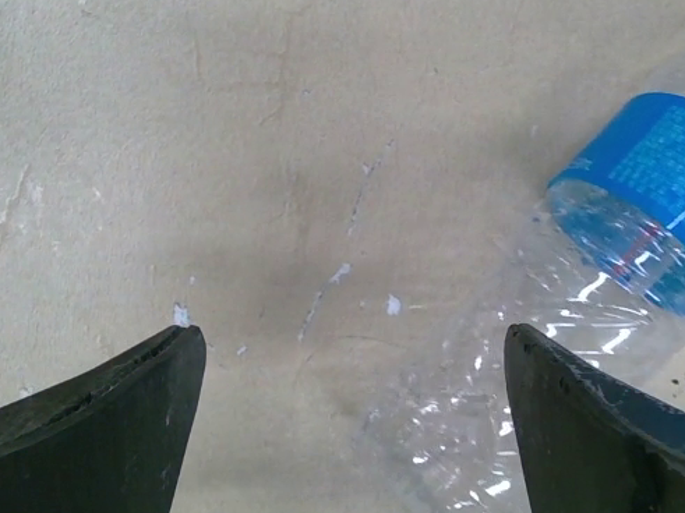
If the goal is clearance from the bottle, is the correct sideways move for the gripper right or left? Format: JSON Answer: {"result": "left"}
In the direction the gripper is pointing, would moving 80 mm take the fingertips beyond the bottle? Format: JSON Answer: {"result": true}
